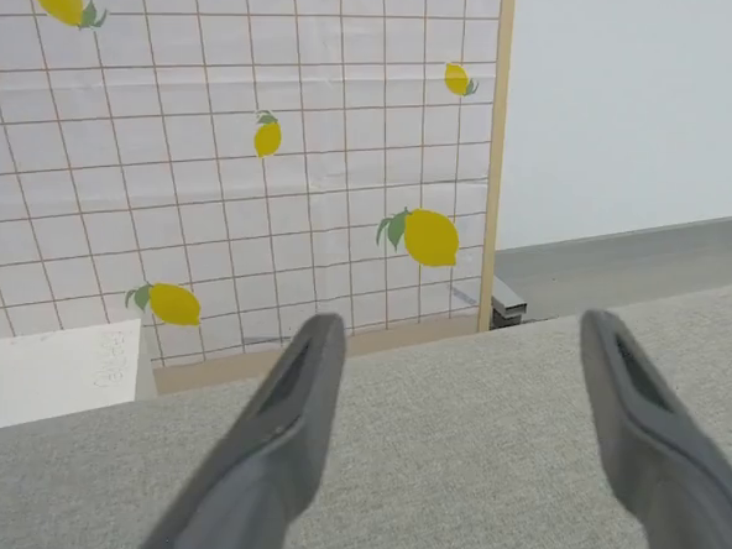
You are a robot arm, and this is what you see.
camera-to-lemon-print screen located at column 79, row 113 distance (inches) ... 23.9
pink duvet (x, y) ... Can't see any pink duvet.
depth to the white box located at column 19, row 377 (inches) ... 24.7
